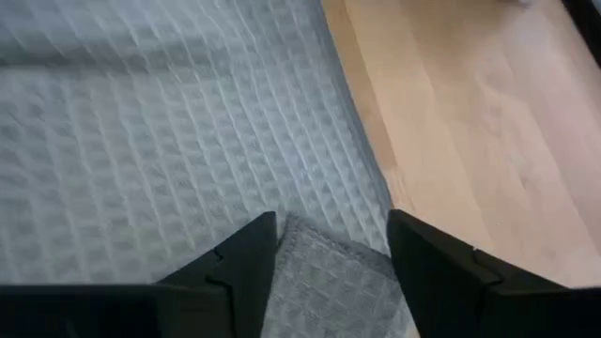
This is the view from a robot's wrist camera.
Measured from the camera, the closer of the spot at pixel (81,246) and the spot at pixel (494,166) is the spot at pixel (81,246).
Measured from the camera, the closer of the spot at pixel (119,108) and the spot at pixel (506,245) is the spot at pixel (119,108).
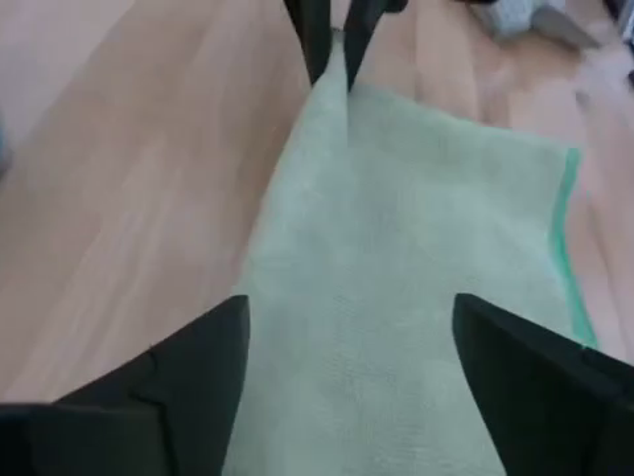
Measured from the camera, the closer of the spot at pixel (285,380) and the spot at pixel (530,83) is the spot at pixel (285,380).
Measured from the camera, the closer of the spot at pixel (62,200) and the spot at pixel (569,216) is the spot at pixel (62,200).
